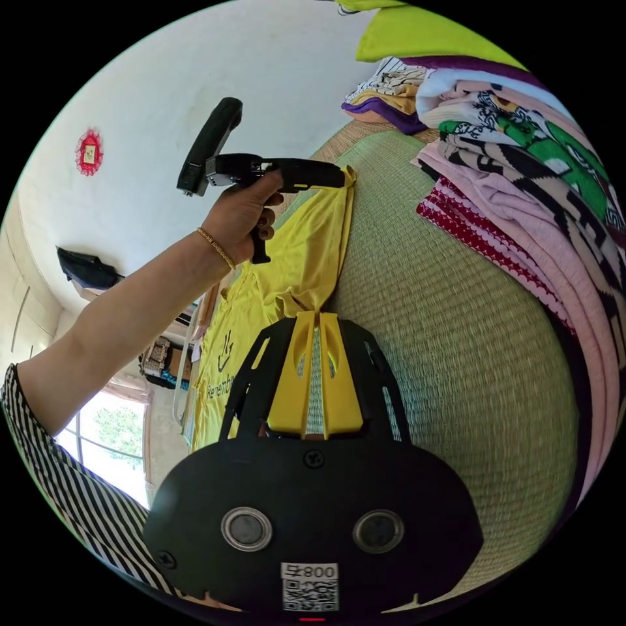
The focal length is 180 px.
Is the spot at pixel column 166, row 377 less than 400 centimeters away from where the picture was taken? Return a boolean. true
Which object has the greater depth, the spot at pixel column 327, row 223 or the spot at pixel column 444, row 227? It's the spot at pixel column 327, row 223.
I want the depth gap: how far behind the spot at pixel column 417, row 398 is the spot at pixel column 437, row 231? Roughly 2.2 centimeters.
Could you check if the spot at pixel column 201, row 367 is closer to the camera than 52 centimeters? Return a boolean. false
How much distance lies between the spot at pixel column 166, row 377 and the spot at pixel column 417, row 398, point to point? Best guess: 326.8 centimeters.
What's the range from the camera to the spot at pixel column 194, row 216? It's 74.9 centimeters away.
